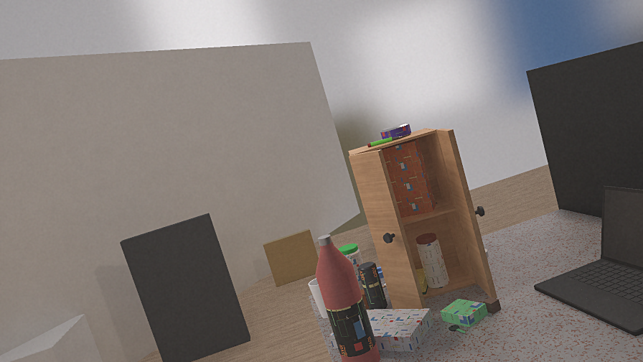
- more remote of the can seen at [372, 286] and the bottle seen at [344, 304]: can
- farther target (the surface at [423, 202], the surface at [592, 351]): surface at [423, 202]
- Euclidean distance the surface at [393, 161] to the can seen at [372, 286] (meters): 0.4
- sensor-to-surface at [622, 266] distance (meters): 1.2
- est. distance the box seen at [464, 312] to the bottle seen at [344, 304] (meters): 0.3
- estimated depth of the box seen at [464, 312] (meters): 1.1
- the surface at [418, 269] camera distance (meters): 1.5
